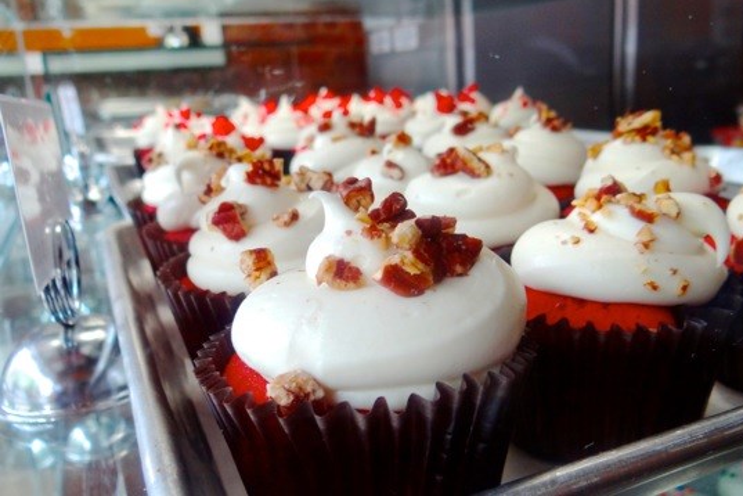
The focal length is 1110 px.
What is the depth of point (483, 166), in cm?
36.5
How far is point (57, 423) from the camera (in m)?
0.323
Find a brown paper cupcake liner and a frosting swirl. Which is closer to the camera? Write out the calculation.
Brown paper cupcake liner: at (616, 383), depth ≈ 30.4 cm
Frosting swirl: at (378, 322), depth ≈ 25.3 cm
Compare the depths: 25.3 < 30.4
Closer: frosting swirl
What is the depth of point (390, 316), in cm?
25.3
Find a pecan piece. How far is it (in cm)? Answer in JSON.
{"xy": [461, 164], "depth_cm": 36.7}
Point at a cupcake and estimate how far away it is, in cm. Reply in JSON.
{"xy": [621, 320], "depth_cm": 29.9}
